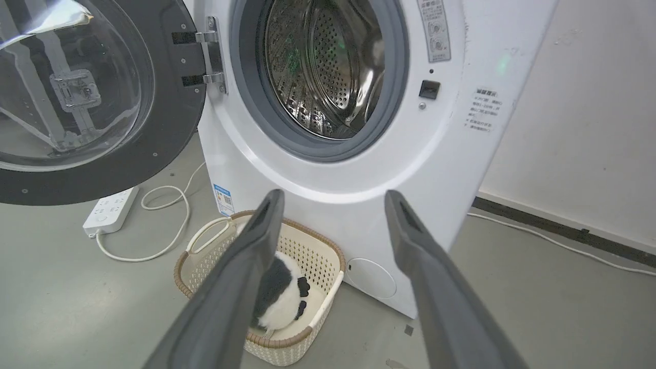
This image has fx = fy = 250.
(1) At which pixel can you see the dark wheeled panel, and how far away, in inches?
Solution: I can't spot any dark wheeled panel.
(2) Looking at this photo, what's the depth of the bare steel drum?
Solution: About 29.8 in
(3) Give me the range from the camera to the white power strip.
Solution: About 30.2 in
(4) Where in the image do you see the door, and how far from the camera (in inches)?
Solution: (77, 102), 15.3 in
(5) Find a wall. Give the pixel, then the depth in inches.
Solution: (589, 128), 24.7 in
